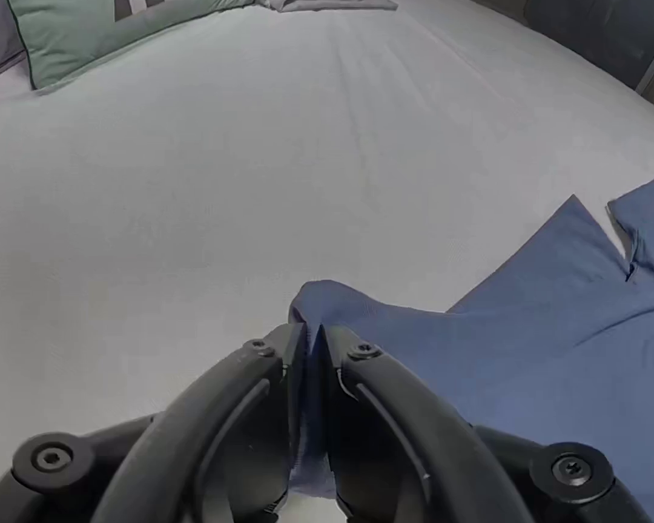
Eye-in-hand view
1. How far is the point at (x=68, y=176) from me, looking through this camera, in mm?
Somewhere near 240 mm.
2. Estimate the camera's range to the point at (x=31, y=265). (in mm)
Depth: 197 mm.
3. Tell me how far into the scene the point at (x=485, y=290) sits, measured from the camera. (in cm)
Estimated at 26.2 cm.
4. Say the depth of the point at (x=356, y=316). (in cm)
I'd estimate 22.6 cm.
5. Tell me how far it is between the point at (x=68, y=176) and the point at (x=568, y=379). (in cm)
Somewhere around 44.1 cm.
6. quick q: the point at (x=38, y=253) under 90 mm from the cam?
No
